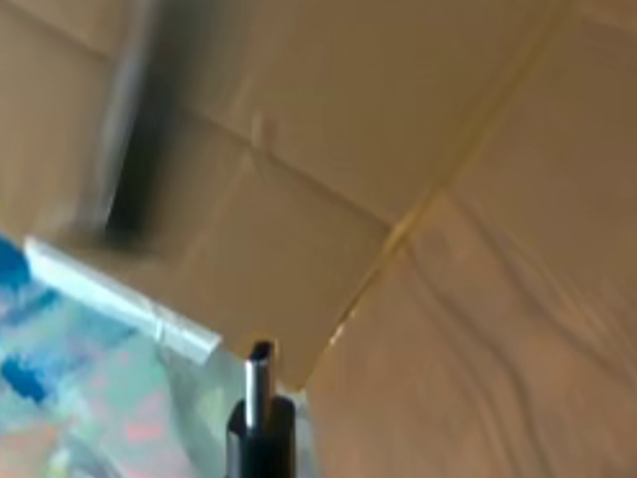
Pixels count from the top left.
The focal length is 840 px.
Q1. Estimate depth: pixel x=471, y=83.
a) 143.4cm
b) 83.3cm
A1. b)

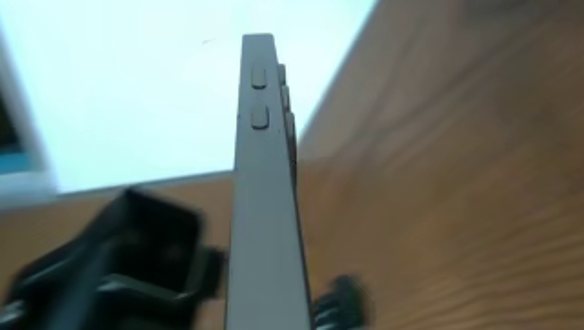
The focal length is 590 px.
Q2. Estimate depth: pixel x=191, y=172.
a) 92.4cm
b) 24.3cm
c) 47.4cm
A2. a)

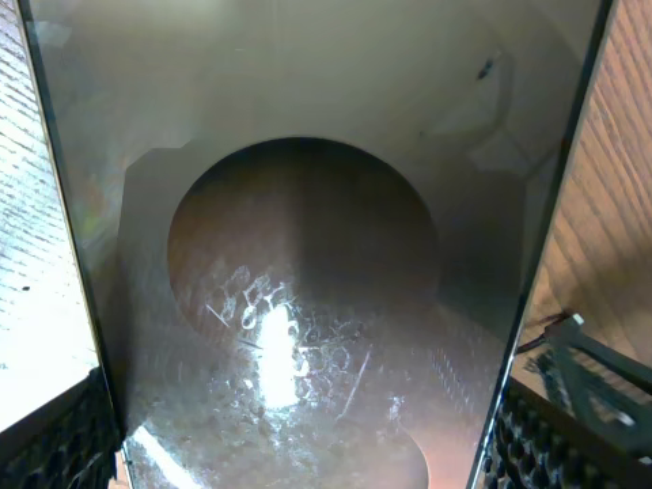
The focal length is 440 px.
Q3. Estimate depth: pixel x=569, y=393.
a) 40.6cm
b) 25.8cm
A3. b)

